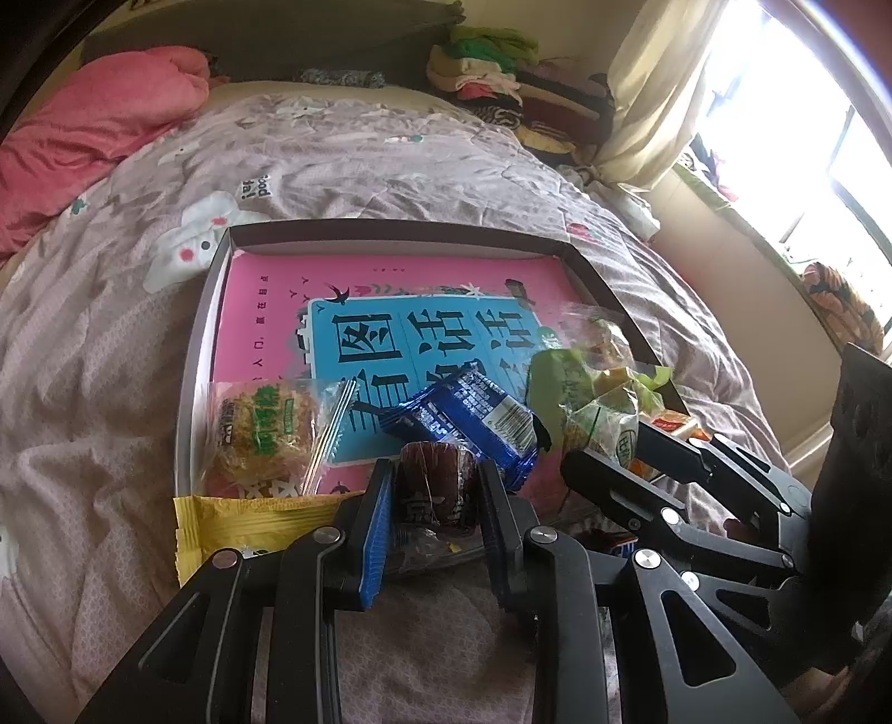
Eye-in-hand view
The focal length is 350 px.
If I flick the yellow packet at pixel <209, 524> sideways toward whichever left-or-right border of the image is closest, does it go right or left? left
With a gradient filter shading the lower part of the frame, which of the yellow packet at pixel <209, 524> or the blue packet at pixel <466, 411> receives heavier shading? the yellow packet
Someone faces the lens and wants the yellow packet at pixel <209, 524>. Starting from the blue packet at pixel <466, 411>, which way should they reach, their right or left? right
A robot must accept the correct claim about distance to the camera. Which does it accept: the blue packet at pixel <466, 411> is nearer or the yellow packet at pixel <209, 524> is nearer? the yellow packet is nearer
